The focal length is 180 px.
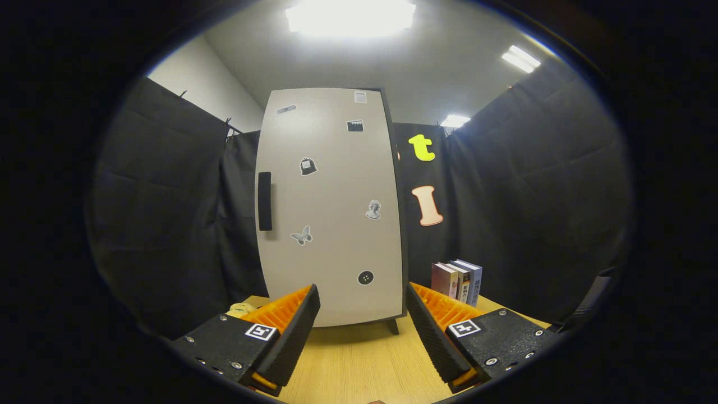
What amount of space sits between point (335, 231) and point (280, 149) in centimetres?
26.4

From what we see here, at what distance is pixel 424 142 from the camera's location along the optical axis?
1235 millimetres

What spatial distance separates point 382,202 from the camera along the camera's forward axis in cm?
45.7

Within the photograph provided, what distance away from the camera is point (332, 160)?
0.429 metres

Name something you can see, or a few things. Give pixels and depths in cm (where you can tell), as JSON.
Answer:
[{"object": "table", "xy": [359, 359]}, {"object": "dark vertical handle", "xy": [265, 201], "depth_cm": 36.2}, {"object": "cabinet", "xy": [331, 207], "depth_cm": 41.8}]

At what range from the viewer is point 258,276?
105.5 centimetres

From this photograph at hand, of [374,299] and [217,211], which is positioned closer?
[374,299]

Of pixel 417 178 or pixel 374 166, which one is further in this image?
pixel 417 178

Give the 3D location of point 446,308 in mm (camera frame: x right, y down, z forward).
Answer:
(55, 75, 94)

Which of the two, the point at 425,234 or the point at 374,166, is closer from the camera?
the point at 374,166

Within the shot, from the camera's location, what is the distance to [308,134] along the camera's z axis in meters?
0.417

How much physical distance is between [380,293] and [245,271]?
1097mm

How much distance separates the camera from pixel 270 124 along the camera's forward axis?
392 mm

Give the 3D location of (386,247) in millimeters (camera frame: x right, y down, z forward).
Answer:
(58, 108, 446)

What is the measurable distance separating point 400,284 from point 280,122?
22.94 inches

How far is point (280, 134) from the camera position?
397mm

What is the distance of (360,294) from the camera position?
1.349ft

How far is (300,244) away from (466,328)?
0.380 m
